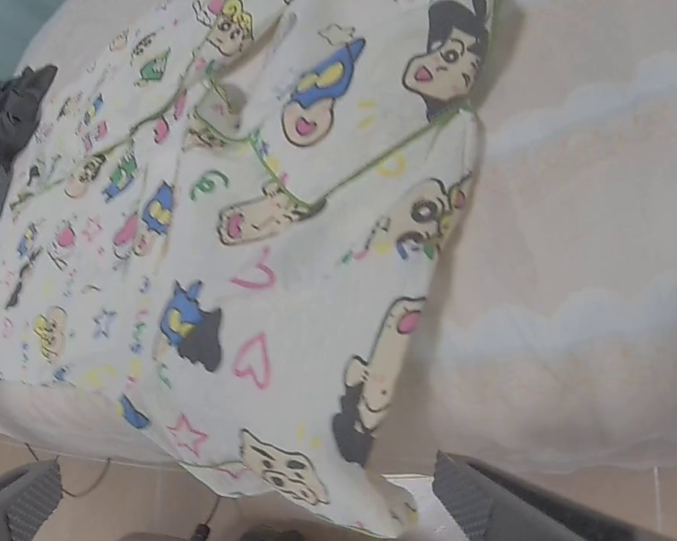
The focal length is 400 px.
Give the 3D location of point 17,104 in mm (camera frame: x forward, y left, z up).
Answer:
(514, 547, 301)

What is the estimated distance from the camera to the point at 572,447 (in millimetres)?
133

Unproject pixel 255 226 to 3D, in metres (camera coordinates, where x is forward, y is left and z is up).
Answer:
(0.188, 0.039, 0.021)

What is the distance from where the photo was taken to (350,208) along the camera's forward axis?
0.167 meters

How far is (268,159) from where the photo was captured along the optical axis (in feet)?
0.623

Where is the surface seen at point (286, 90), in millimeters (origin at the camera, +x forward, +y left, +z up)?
(196, 24, 94)

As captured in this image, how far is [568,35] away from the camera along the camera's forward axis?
153 mm

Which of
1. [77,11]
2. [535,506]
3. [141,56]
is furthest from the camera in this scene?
[77,11]

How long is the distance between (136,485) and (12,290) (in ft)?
1.984

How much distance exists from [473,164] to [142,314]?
0.187 meters

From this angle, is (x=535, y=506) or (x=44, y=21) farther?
(x=44, y=21)

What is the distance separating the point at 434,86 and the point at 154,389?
0.660 feet

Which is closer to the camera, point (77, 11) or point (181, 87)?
point (181, 87)

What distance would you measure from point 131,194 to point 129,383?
14.1 cm

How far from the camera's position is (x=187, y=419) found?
191 millimetres

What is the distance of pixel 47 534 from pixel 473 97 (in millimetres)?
1259

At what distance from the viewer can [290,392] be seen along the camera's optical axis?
0.156 m

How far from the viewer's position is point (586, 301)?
12.7 centimetres

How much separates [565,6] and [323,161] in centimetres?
13.7

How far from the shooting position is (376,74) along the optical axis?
0.532 feet

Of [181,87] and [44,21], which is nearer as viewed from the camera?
[181,87]

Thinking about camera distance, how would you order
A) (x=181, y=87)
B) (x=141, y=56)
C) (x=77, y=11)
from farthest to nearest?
1. (x=77, y=11)
2. (x=141, y=56)
3. (x=181, y=87)

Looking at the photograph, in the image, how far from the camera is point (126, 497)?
2.288 ft
